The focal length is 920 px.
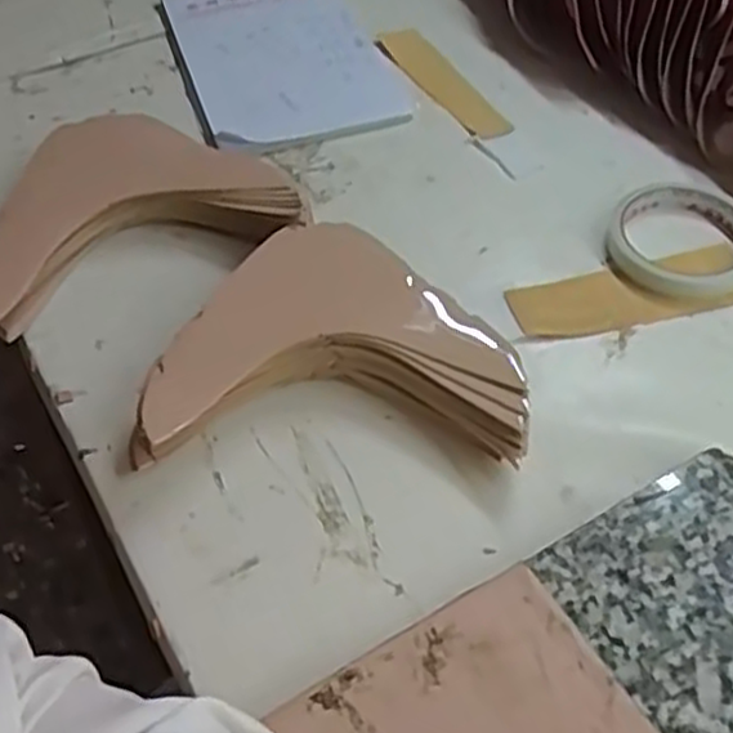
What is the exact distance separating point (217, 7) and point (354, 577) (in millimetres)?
499

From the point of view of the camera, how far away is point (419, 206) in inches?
23.82

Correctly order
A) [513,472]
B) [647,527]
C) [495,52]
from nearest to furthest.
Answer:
[647,527], [513,472], [495,52]

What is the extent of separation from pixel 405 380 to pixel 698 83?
307mm

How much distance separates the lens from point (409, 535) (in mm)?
472

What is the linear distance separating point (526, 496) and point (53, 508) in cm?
95.8

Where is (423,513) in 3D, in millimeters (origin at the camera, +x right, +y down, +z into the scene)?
(29, 76, 480)

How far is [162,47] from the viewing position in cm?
74.2

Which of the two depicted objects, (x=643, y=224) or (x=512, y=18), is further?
(x=512, y=18)

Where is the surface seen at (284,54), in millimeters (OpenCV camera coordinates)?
(-64, -242, 709)

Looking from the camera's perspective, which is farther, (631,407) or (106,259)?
(106,259)

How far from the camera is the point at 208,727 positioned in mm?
321

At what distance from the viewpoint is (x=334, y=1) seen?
74.4 cm

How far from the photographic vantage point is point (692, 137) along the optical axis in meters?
0.63

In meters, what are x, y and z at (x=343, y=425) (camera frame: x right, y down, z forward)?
(-0.013, 0.033, 0.514)

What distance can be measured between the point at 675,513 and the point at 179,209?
0.36 meters

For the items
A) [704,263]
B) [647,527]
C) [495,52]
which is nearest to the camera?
[647,527]

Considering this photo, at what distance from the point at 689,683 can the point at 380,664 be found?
13.1 centimetres

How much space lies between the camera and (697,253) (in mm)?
584

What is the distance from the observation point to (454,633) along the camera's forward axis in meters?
0.41

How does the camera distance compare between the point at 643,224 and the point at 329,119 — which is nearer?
the point at 643,224

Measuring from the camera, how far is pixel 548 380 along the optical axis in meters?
0.52

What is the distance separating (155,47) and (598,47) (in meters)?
0.35
